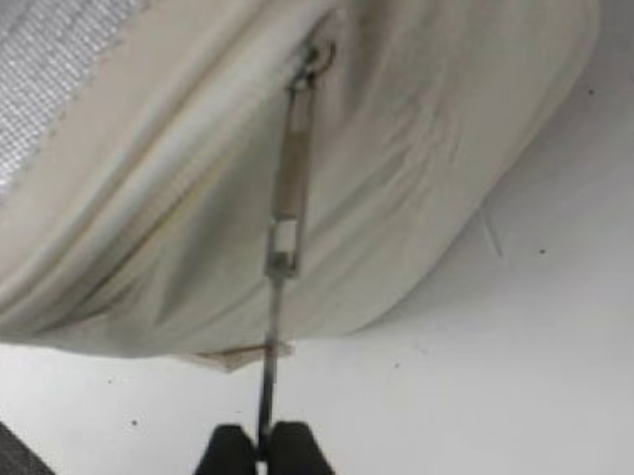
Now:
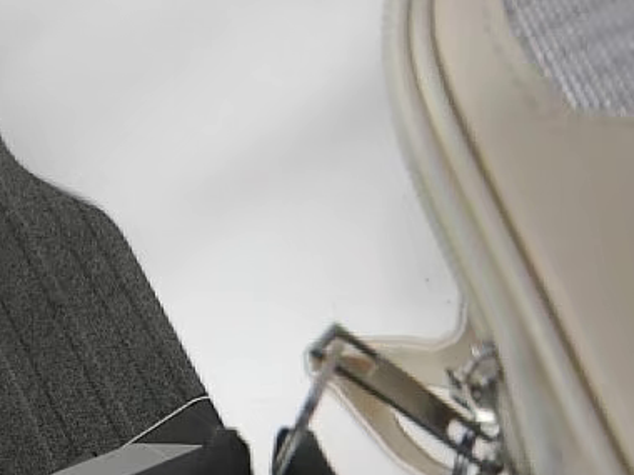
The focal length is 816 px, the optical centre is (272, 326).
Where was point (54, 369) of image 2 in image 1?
hidden
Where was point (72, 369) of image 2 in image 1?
hidden
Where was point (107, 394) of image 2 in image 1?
hidden
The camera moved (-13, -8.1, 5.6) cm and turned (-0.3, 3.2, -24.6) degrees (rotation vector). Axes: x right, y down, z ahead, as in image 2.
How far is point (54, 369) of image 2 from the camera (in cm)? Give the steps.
Match in image 1: hidden, so can't triangulate
Depth ≈ 109.8 cm
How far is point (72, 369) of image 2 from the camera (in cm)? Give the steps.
Match in image 1: hidden, so can't triangulate
Depth ≈ 109.0 cm
